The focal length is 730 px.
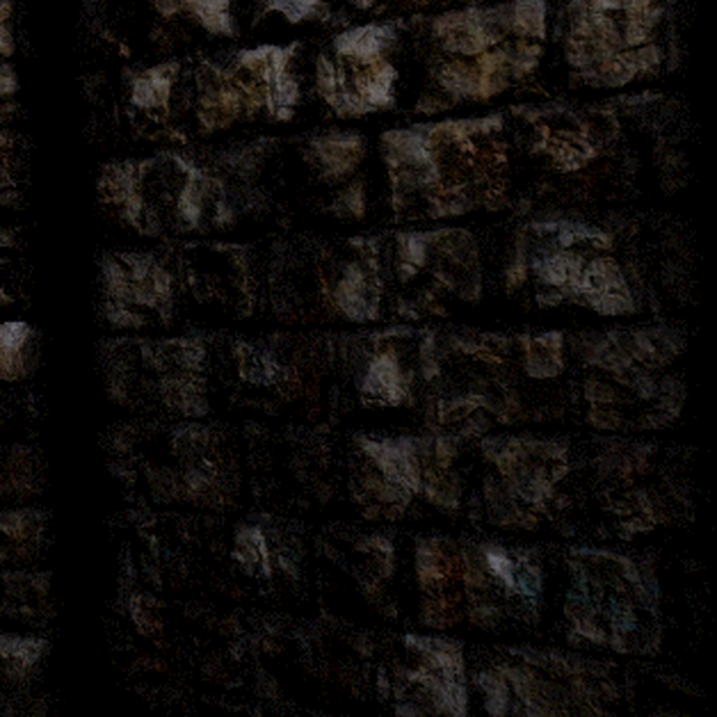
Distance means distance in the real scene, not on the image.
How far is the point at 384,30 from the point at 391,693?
10.2 feet

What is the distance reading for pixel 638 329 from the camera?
3.05 metres

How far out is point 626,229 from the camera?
119 inches

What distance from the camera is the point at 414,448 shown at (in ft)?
11.2

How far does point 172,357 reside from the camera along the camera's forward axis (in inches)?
151

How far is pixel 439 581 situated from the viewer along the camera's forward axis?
3420 millimetres

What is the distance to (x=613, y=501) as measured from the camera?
10.2 ft

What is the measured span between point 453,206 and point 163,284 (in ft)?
5.19

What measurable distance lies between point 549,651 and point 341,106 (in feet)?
8.73

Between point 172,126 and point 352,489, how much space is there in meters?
2.07

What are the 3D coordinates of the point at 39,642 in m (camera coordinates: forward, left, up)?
(3.89, 1.68, -1.49)

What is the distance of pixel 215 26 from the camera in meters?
3.63

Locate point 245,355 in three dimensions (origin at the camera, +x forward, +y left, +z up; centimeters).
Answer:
(369, 57, 2)

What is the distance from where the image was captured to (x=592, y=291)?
3.10 m

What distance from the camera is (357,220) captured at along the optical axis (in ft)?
11.3

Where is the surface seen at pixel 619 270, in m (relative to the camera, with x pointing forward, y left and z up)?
(3.05, -1.10, 0.37)

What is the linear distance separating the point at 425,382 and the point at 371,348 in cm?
31
